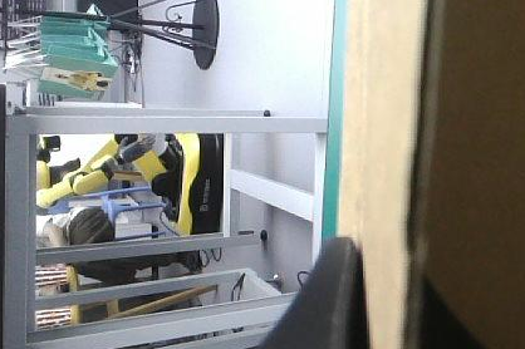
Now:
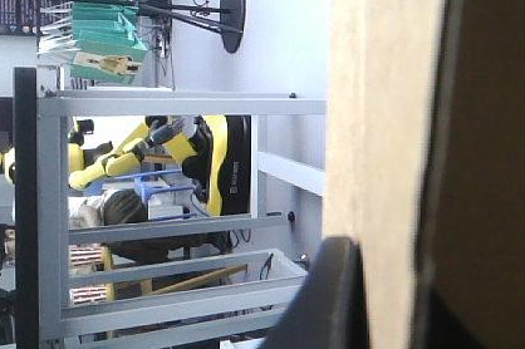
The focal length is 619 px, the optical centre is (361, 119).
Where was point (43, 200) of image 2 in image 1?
[10, 220]
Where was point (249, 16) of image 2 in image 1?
[222, 33]
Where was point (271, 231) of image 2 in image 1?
[243, 250]
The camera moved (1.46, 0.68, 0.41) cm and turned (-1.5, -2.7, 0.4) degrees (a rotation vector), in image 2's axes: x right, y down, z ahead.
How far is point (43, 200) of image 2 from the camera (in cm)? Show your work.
Same point in image 1: (10, 220)
Lens distortion: small
Corrected for the turn = (10, 220) rotated by (1.5, 2.7, -0.4) degrees = (49, 203)
Disparity in x = 49 - 43 = 6 px, too small to triangulate
Estimated depth ≈ 150.3 cm
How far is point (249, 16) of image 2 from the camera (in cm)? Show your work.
Same point in image 1: (222, 33)
Lens distortion: small
Corrected for the turn = (222, 33) rotated by (1.5, 2.7, -0.4) degrees = (251, 18)
Disparity in x = 251 - 249 = 2 px, too small to triangulate
Estimated depth ≈ 319.9 cm
